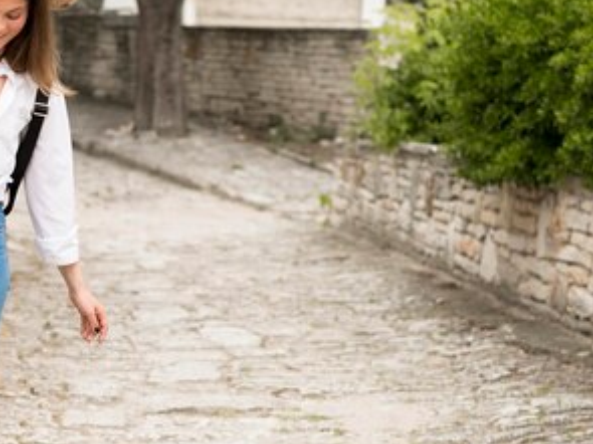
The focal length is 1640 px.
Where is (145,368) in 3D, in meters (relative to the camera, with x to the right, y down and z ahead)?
(-0.81, 0.79, 8.74)

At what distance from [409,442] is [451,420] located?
1.51ft

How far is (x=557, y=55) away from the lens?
9.37 metres

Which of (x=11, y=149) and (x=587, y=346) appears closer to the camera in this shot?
(x=11, y=149)

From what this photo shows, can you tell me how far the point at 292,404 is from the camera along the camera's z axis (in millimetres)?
7990

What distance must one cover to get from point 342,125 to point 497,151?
37.3 ft

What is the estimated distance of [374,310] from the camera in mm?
10764

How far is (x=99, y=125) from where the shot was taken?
77.6ft

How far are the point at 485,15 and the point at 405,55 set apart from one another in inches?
108

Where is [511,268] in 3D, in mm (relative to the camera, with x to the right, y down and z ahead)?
(1400, 303, 10804)

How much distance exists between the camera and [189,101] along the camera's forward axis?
24.7 metres

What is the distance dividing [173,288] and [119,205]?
546 cm

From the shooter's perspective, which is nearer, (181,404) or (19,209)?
(181,404)

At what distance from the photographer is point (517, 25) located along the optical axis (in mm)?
9952

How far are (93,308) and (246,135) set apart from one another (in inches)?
714

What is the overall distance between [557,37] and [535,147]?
0.75 m

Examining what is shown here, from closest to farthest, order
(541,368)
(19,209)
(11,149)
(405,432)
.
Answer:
(11,149) → (405,432) → (541,368) → (19,209)

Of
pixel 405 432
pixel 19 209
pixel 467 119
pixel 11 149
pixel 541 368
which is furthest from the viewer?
pixel 19 209

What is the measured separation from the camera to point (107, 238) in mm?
14296

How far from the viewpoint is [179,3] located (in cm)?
2166

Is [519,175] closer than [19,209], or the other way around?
[519,175]

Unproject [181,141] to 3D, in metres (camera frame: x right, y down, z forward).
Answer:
(-1.51, -1.06, 21.69)

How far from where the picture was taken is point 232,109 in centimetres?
2407
